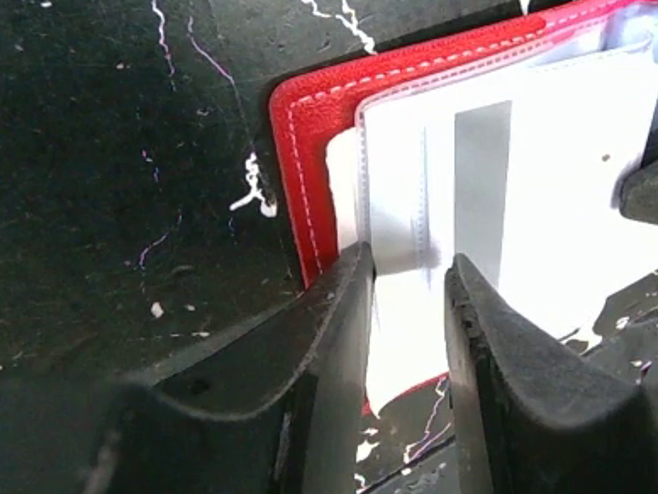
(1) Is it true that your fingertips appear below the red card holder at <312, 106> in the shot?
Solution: yes
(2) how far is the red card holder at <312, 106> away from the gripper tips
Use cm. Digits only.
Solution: 4.5
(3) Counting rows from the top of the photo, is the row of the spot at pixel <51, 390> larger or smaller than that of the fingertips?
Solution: larger
